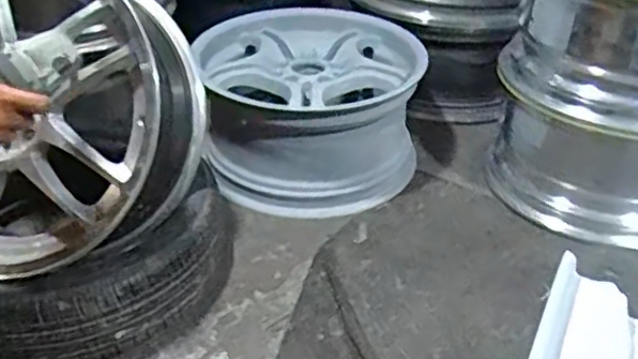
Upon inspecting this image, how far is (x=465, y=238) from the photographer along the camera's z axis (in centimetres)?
126.3

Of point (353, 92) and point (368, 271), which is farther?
point (353, 92)

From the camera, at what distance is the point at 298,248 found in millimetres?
1230

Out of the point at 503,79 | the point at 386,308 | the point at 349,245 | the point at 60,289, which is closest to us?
the point at 60,289

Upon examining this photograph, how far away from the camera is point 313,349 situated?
103.3 centimetres

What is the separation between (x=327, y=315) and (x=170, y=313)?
0.795ft

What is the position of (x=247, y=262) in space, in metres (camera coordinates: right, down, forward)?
(-0.123, 0.143, 1.203)

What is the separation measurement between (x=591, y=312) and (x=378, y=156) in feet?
2.71

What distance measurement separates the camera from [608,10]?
1146 millimetres

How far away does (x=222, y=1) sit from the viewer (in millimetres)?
1768

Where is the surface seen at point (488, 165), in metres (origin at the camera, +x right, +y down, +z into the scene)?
(0.353, -0.029, 1.445)

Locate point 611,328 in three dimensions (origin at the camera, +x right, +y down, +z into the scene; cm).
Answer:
(23.5, 12.0, 55.6)

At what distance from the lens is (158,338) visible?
41.39 inches

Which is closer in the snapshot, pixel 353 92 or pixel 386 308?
pixel 386 308

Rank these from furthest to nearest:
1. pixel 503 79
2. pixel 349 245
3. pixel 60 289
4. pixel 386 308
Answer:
pixel 503 79, pixel 349 245, pixel 386 308, pixel 60 289

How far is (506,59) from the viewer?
1346 millimetres

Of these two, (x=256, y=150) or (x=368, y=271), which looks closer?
(x=368, y=271)

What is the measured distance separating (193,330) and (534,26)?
2.562 feet

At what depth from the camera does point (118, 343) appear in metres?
0.99

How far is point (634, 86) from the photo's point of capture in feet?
3.85

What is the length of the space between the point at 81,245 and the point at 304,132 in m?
0.48

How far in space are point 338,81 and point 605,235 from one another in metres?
0.58

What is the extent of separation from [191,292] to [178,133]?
0.25 metres
